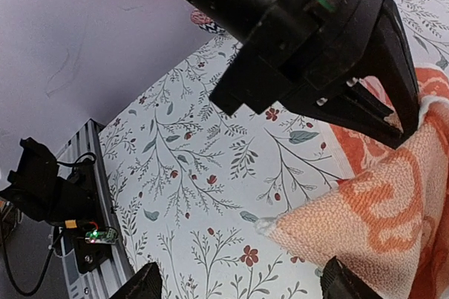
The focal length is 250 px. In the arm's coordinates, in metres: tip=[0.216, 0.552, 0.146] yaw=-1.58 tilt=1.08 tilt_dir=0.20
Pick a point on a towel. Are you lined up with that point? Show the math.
Towel: pixel (398, 222)
Going straight down, the gripper lands at: (298, 283)
Gap right in the picture ~ 0.065 m
Gap up in the picture ~ 0.013 m
Picture right, in the arm's axes = (cos(yaw), sin(yaw)) = (cos(-1.58), sin(-1.58)) = (-0.009, -1.000)
Picture up, in the arm's axes = (-sin(yaw), cos(yaw)) = (1.000, -0.009)
Move = gap right * picture right + gap up * picture up = 0.065 * (-0.009, -1.000) + 0.013 * (1.000, -0.009) = (0.012, -0.065) m
Goal = tip + move = (0.216, 0.552) + (0.012, -0.065) = (0.228, 0.487) m
Distance to move = sqrt(0.012**2 + (-0.065)**2) = 0.066 m
Lined up (within 0.02 m)? 0.066 >= 0.02, so no
